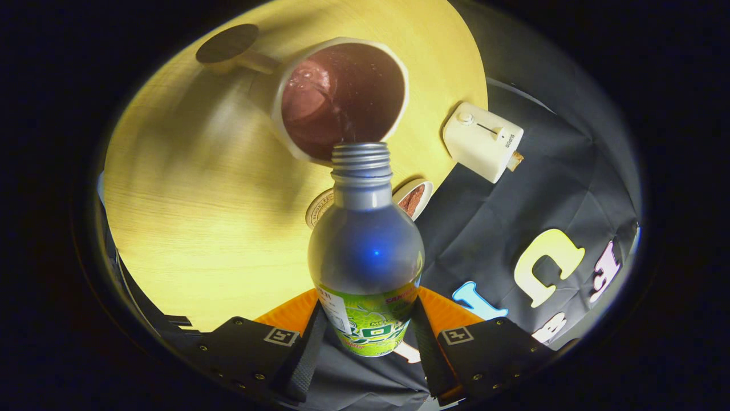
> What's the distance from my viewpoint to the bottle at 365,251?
7.8 centimeters
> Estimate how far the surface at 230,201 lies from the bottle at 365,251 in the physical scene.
20.8 centimeters
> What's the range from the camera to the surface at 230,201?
18.7 centimeters
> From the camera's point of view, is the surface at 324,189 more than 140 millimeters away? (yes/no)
yes
